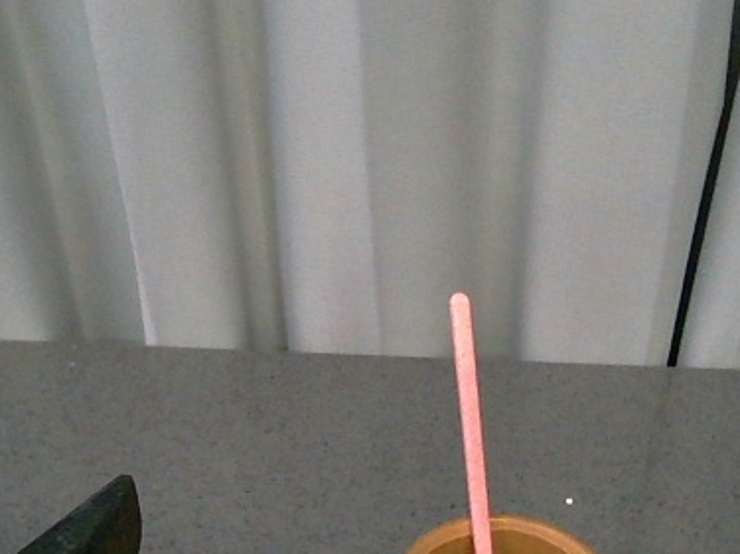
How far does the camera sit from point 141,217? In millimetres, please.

612 millimetres

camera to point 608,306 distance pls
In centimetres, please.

61.7 centimetres

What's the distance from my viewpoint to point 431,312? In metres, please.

0.642 metres

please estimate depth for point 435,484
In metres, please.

0.514 metres

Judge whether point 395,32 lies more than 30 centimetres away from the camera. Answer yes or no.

yes

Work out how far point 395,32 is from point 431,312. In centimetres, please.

22.4 centimetres

